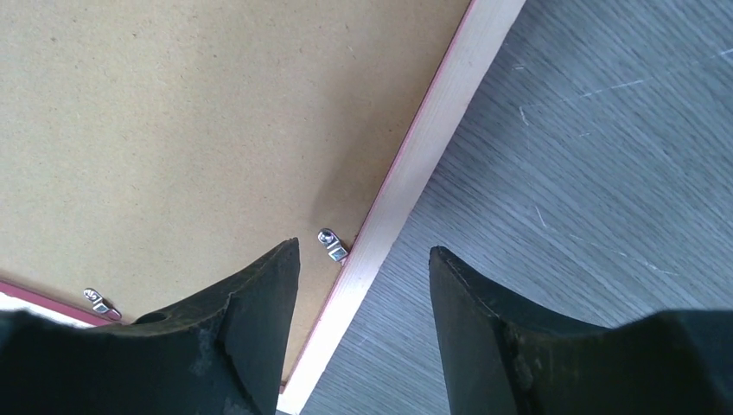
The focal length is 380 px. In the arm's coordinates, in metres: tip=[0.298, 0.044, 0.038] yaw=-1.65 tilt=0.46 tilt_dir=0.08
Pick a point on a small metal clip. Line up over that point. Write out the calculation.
Small metal clip: pixel (329, 239)
Going straight down, the gripper lands at: (363, 236)
Error right in the image ≈ -0.016 m
Error up in the image ≈ -0.007 m
Image right, in the arm's axes = (cos(yaw), sin(yaw)) = (cos(-1.65), sin(-1.65)) = (-0.079, -0.997)
Image up, in the arm's axes = (-sin(yaw), cos(yaw)) = (0.997, -0.079)
Move = error right · image right + error up · image up = -0.016 · (-0.079, -0.997) + (-0.007) · (0.997, -0.079) = (-0.006, 0.017) m
Target = tip + move = (0.298, 0.044) + (-0.006, 0.017) = (0.292, 0.061) m
Length of the move = √((-0.006)² + 0.017²) = 0.018 m
Lined up before the move (within 0.02 m)? 0.018 < 0.02, so yes
